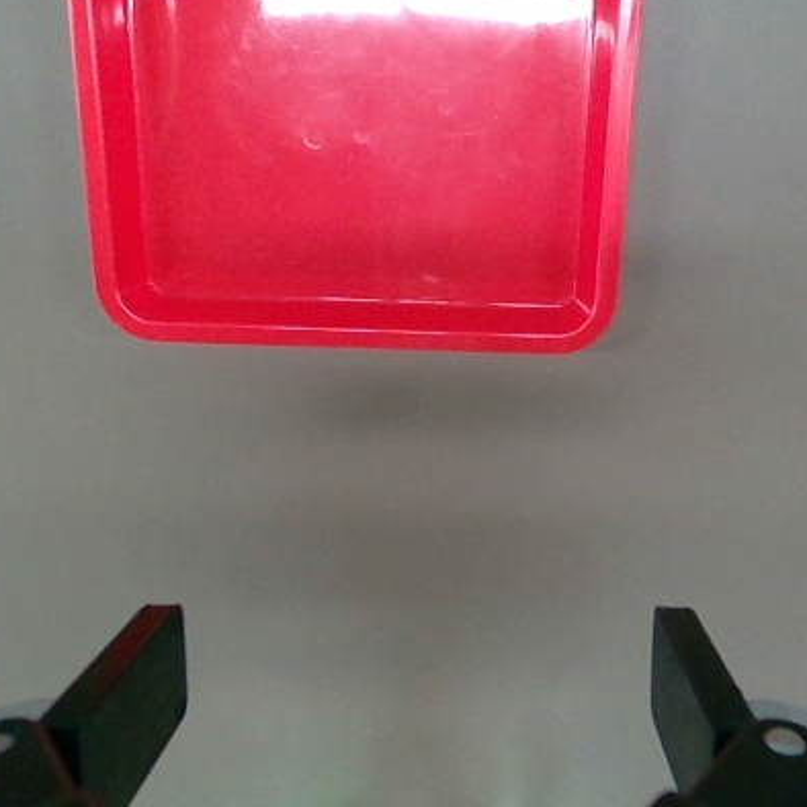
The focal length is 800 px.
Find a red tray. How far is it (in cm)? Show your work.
Position in the image: (357, 109)
Edge pixels: (81, 113), (630, 136)
Size in the image = √((630 - 81)² + (136 - 113)²) = 549 px
Real size ≈ 33.1 cm
Distance from the camera = focal length × real size / size in the image = 800 × 33.1 / 549 = 48.2 cm
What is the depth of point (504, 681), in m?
0.63
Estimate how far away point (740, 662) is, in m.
0.63
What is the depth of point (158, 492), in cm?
58.0
